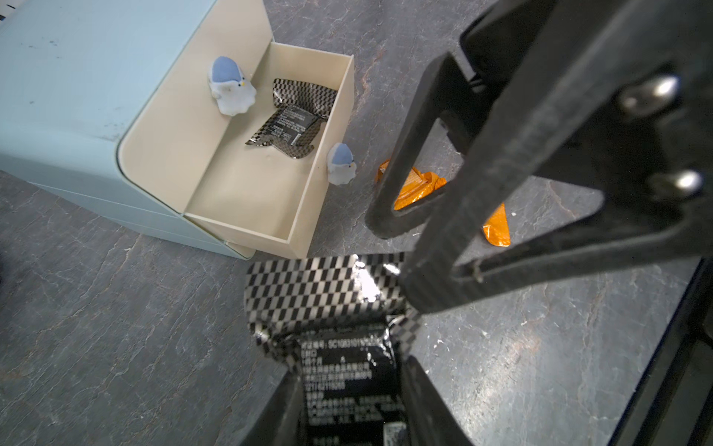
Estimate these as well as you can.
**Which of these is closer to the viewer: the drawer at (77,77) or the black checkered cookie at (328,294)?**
black checkered cookie

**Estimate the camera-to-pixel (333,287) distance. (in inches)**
3.6

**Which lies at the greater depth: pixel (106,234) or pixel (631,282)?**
pixel (106,234)

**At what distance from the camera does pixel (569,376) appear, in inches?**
8.6

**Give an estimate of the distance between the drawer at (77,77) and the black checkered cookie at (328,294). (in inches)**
7.1

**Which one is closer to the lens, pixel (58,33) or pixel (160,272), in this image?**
pixel (58,33)

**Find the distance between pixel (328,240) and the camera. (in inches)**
10.7

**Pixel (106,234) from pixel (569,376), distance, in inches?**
19.4

